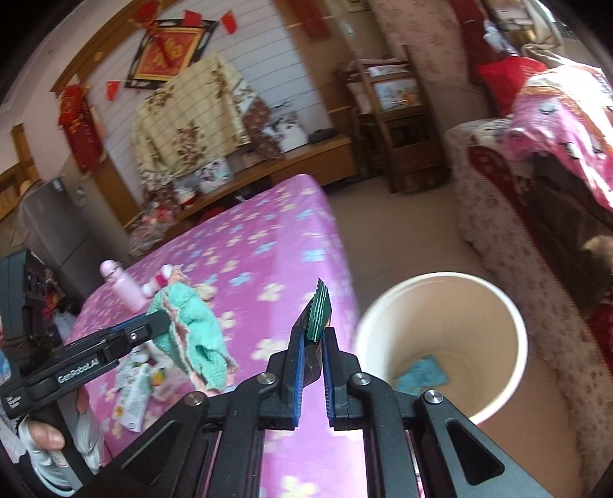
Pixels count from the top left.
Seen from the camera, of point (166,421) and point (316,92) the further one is point (316,92).
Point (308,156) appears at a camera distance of 135.0cm.
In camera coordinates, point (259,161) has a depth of 159.1cm.
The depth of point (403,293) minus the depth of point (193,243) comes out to -33.0cm.
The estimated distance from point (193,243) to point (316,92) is 139.8cm.
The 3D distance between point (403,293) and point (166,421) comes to 39.3cm.
